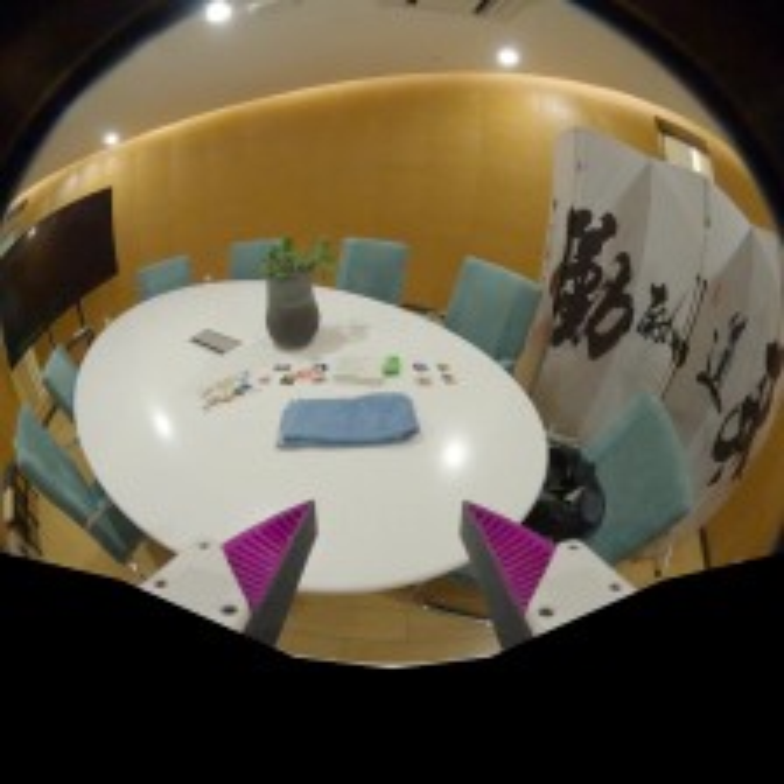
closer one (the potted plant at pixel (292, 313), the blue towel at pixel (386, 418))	blue towel
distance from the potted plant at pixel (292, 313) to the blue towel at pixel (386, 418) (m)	0.505
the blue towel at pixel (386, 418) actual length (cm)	35.4
